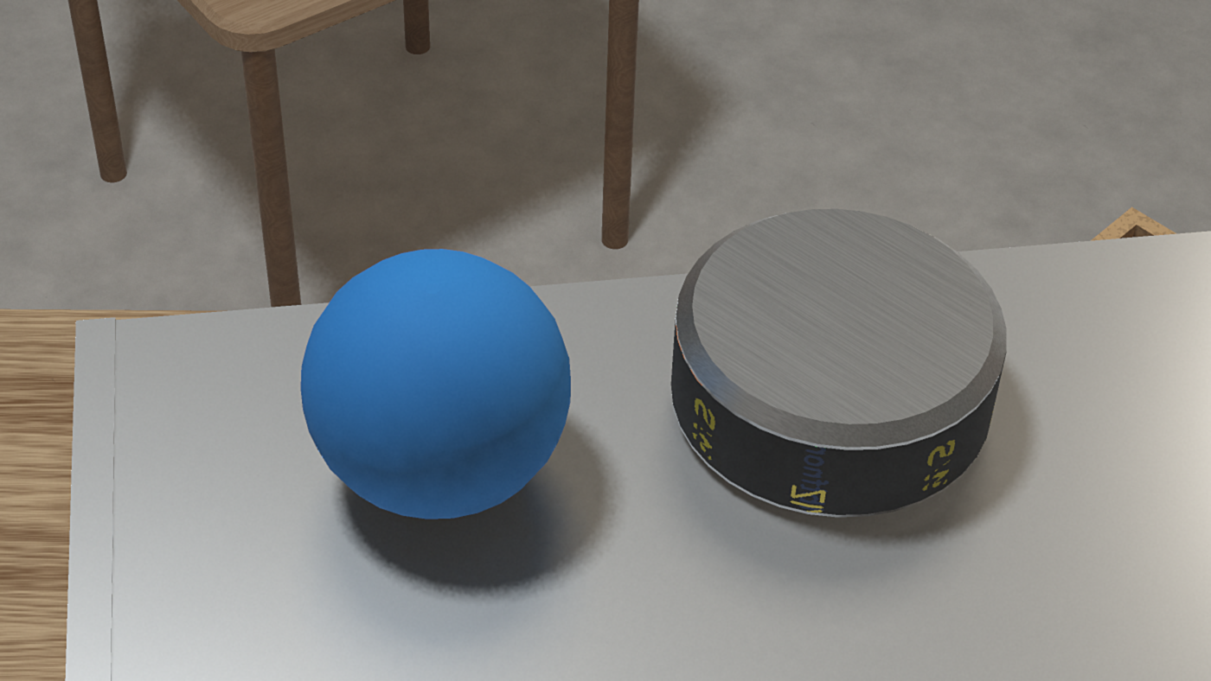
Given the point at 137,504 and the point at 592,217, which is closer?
the point at 137,504

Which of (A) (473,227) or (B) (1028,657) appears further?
(A) (473,227)

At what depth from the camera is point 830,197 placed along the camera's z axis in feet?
7.857

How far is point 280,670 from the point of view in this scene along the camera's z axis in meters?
0.540

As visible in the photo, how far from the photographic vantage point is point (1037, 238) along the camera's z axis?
2.359 meters

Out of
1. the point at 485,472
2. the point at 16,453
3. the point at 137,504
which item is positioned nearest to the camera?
the point at 485,472

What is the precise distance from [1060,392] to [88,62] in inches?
70.88

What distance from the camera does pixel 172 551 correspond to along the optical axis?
564 millimetres

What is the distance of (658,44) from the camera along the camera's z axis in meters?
2.564

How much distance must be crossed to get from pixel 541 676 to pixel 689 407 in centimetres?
8.2

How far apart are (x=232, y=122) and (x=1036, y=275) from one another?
74.90 inches

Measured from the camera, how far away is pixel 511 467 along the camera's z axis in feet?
1.775

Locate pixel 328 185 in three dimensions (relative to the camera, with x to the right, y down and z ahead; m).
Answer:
(-0.293, -0.164, 2.388)

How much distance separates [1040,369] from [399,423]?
0.615 feet

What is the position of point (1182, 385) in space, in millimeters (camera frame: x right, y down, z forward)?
(156, 12, 611)

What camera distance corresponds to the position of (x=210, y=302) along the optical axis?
2.266 metres

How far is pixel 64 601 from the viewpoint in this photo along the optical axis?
4.077 ft
